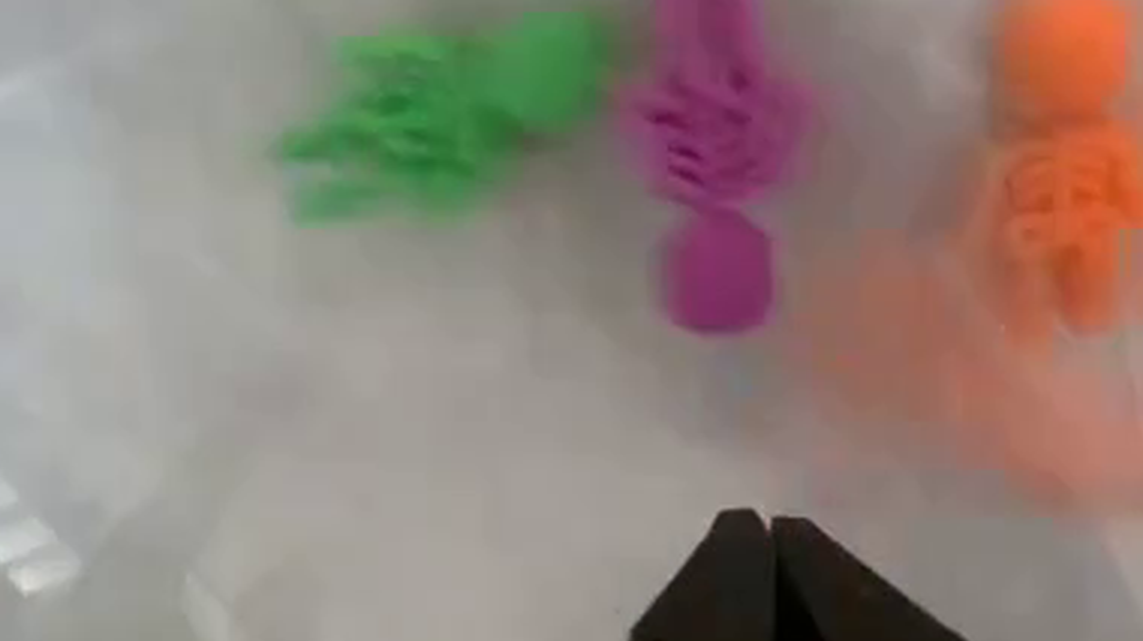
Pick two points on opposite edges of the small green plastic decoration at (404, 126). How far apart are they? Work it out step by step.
Actual size ≈ 3.4 cm
Edges: (279, 144), (604, 98)
Size in pixels = √((604 - 279)² + (144 - 98)²) = 328 px
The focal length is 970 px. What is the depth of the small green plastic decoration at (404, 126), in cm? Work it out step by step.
Depth = focal length × actual size / size in pixels = 970 × 3.4 / 328 = 10.1 cm
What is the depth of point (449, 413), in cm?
11.6
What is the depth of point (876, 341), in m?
0.11
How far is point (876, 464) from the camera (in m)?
0.12
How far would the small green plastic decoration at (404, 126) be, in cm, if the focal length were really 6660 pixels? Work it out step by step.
Depth = focal length × actual size / size in pixels = 6660 × 3.4 / 328 = 69.0 cm
